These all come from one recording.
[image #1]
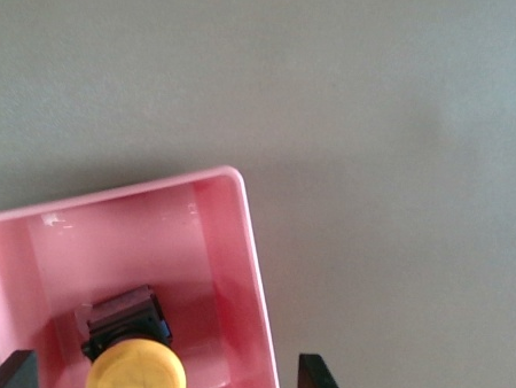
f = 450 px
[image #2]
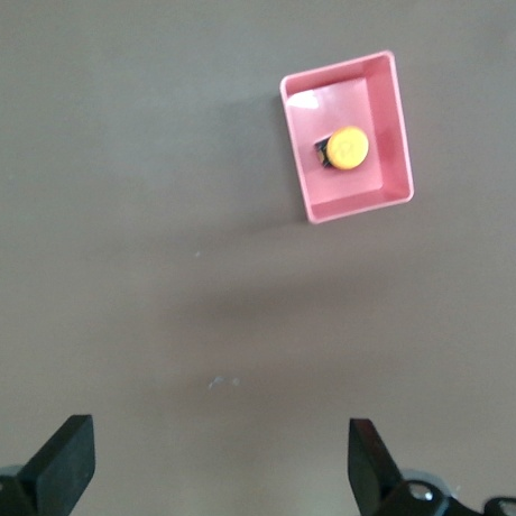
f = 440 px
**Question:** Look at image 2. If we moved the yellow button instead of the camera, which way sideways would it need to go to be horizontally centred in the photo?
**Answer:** Left

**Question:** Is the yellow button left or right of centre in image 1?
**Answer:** Left

